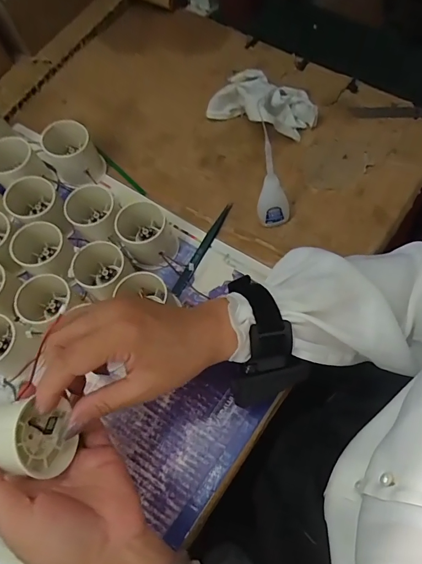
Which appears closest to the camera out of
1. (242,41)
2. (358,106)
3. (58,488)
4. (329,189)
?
(58,488)

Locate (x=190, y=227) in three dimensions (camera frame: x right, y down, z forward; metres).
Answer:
(-0.020, -0.060, 0.457)

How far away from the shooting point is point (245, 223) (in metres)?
0.447

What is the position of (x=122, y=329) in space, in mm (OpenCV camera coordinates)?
(-55, 32, 252)

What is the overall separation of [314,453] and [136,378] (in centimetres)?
20.9

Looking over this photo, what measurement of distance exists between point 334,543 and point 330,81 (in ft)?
1.810

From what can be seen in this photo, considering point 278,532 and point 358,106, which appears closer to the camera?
point 278,532

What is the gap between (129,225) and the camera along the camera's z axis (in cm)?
44.6

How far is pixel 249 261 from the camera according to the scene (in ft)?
1.387

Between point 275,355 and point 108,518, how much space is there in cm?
16.6

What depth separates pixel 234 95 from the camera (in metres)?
0.495

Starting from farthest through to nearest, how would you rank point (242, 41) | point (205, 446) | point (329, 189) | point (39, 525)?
point (242, 41)
point (329, 189)
point (205, 446)
point (39, 525)

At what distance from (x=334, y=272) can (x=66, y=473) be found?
256mm

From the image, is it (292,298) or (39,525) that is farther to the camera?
(292,298)

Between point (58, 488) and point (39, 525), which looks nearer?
point (39, 525)

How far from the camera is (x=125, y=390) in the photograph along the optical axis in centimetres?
26.7

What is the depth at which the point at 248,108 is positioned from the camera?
47.7 centimetres

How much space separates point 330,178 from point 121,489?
38.8 cm

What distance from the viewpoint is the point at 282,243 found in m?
0.427

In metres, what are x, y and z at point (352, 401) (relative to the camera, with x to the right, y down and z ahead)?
(0.158, 0.133, 0.392)

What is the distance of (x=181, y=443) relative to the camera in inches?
13.72

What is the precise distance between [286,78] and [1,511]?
579 millimetres

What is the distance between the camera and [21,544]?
22.5 centimetres
